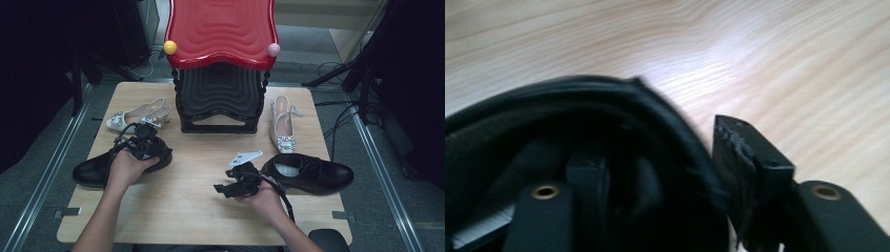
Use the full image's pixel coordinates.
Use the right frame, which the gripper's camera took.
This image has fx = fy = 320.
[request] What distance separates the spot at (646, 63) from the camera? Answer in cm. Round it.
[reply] 16 centimetres.
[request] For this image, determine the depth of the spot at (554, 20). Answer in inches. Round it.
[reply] 6 inches.
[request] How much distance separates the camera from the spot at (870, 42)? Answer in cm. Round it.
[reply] 21 centimetres.
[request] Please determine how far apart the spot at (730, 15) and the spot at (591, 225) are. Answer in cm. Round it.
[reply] 15 centimetres.
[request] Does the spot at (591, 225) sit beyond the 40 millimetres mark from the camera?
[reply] Yes.
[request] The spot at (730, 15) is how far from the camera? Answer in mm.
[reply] 184 millimetres.
